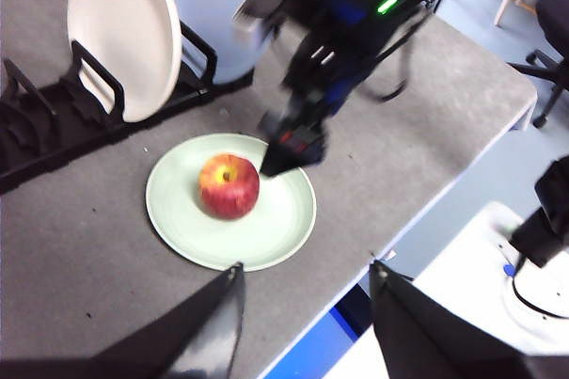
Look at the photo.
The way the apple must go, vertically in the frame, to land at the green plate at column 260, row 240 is down.
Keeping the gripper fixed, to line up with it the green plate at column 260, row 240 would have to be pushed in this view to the right.
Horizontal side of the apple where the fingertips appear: right
